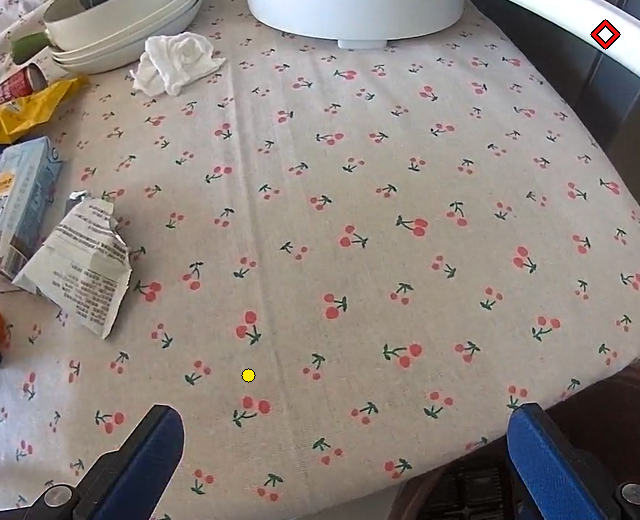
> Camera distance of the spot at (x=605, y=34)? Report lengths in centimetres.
20 cm or so.
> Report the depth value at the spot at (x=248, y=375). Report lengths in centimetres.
It's about 19 cm away.
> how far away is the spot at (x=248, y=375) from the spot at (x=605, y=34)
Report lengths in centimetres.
I'd say 31 cm.
